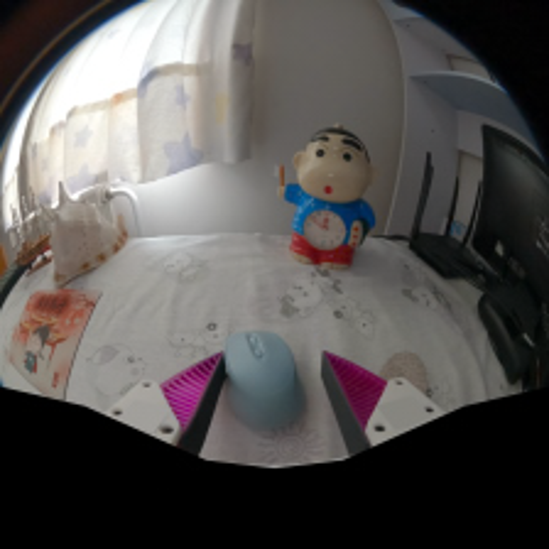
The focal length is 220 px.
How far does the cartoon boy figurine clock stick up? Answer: It stands 0.201m high.
